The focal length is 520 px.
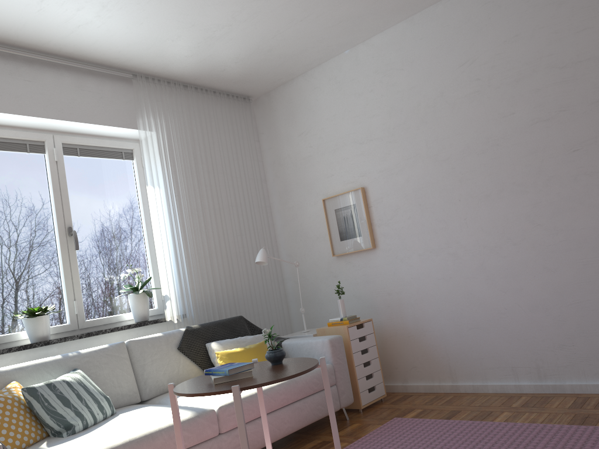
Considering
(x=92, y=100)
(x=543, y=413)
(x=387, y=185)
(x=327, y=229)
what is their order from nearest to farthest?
(x=543, y=413) < (x=92, y=100) < (x=387, y=185) < (x=327, y=229)

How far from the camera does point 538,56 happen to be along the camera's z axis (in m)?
3.45

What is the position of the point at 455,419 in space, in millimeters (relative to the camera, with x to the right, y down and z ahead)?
(988, 1175, 3275)

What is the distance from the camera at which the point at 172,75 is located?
4348 mm

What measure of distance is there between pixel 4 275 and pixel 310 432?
2316 mm

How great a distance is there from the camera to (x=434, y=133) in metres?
3.96

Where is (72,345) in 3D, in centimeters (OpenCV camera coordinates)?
(-151, 74, 344)

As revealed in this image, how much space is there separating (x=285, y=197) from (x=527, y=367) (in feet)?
8.38

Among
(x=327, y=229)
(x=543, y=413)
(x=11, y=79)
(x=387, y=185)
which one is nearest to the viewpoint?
(x=543, y=413)

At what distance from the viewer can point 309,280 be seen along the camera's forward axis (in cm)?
484

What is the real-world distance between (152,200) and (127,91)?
92 centimetres

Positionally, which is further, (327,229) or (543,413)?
(327,229)

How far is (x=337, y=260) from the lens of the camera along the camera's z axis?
15.2ft

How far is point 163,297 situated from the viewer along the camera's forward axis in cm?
396

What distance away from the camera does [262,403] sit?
250 centimetres

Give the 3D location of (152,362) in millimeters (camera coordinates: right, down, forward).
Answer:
(-970, 849, 3421)

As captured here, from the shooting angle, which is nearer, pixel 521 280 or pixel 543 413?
pixel 543 413

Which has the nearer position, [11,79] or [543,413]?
[543,413]

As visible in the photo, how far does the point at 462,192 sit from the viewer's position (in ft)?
12.6

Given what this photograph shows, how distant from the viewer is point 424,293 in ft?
13.4

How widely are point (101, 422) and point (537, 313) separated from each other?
9.23 feet

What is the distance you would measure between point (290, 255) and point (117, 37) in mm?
2404

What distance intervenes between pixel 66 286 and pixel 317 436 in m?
2.05
